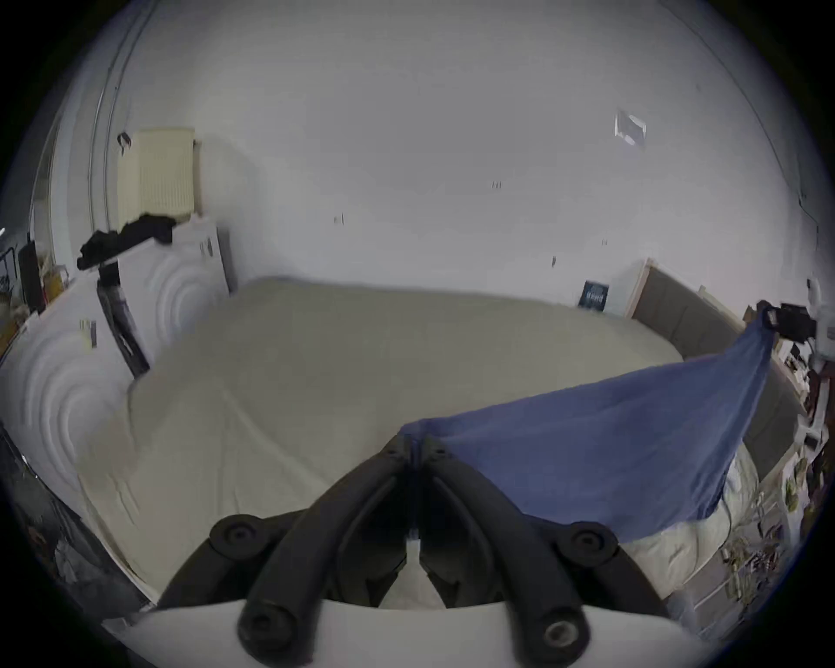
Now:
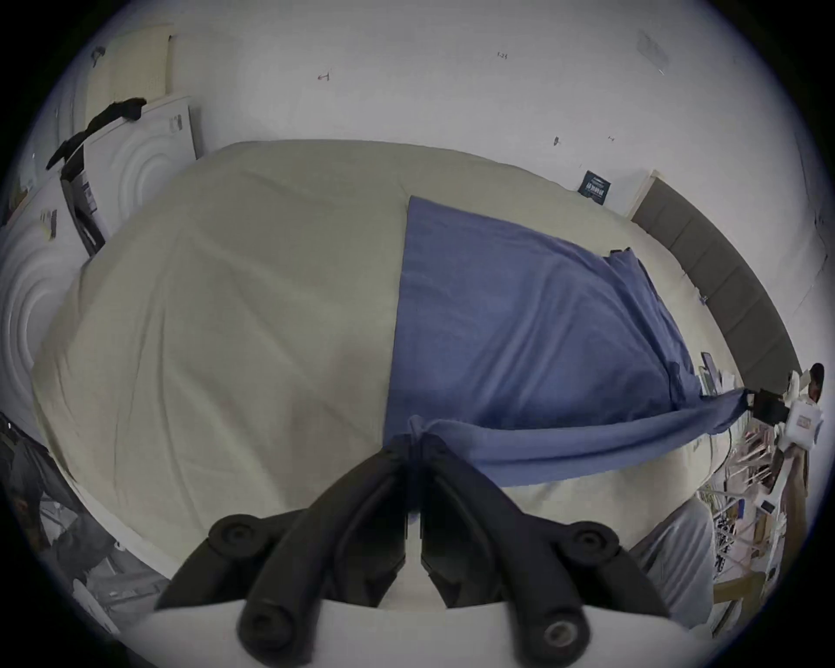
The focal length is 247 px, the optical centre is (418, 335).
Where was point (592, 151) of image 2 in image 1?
[586, 259]
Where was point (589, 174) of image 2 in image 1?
[587, 284]
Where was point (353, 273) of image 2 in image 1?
hidden
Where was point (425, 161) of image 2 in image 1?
[436, 321]
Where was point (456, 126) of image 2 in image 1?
[462, 265]
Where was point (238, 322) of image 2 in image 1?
hidden
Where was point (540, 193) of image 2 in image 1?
[541, 334]
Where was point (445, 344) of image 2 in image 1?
hidden
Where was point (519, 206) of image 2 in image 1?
[519, 368]
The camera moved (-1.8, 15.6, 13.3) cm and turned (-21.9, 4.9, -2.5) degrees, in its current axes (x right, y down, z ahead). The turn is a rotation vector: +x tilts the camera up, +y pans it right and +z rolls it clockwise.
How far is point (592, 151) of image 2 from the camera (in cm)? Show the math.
Match in image 1: (586, 259)
Lens distortion: too large to triangulate
Estimated depth ≈ 73.0 cm
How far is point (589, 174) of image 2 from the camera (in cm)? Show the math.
Match in image 1: (587, 284)
Lens distortion: too large to triangulate
Estimated depth ≈ 82.5 cm
